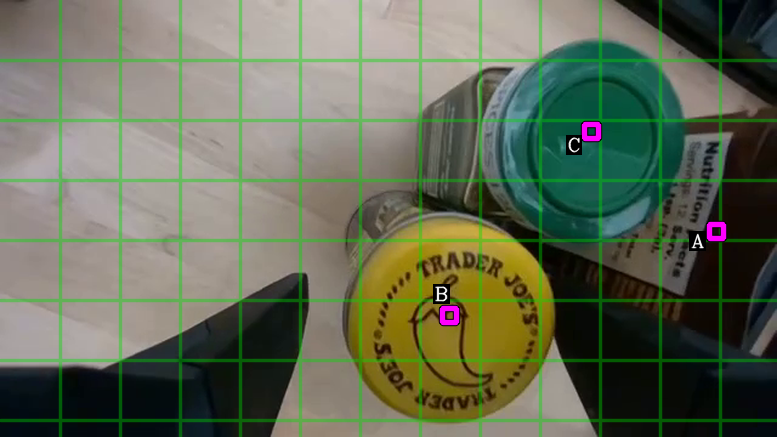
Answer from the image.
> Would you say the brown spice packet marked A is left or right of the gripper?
Right, as far as I can tell.
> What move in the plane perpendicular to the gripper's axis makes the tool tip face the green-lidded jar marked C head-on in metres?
Move the gripper 0.034 m to the right and 0.043 m up.
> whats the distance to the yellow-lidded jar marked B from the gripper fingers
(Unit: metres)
About 0.022 m.
